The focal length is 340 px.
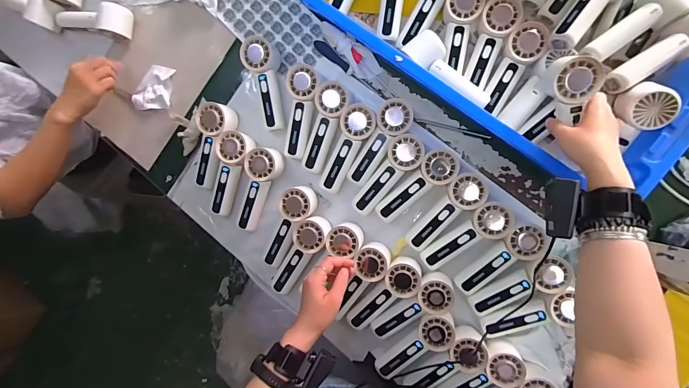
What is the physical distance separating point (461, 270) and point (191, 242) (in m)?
1.377

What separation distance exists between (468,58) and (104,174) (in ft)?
3.881

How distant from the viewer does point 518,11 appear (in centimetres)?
51.9

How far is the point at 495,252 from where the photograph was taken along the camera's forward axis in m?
0.546

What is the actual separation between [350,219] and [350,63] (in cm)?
27.4

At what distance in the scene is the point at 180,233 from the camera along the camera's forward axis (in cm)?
156.3

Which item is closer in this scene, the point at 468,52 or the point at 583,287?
the point at 583,287

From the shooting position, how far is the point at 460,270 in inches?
22.66

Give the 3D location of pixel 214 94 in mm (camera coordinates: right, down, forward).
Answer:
(-252, -193, 654)

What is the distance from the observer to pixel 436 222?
554 millimetres

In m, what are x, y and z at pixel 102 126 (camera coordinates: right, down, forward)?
(-0.505, -0.141, 0.700)

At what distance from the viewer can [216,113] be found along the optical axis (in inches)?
23.52

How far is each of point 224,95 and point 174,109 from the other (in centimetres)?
11.2

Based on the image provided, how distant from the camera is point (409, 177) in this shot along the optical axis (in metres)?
0.563

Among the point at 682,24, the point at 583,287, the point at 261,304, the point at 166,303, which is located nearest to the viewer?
the point at 583,287

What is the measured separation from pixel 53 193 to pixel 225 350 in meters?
1.106

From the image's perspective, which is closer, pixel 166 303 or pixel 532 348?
pixel 532 348

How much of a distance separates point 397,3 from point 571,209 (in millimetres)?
420

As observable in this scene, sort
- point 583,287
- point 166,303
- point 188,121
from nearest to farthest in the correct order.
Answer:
point 583,287 < point 188,121 < point 166,303

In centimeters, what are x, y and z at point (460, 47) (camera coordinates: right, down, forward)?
(18.8, -23.9, 54.7)

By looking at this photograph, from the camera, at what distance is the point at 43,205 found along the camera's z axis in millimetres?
1641

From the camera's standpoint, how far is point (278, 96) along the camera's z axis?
2.018ft
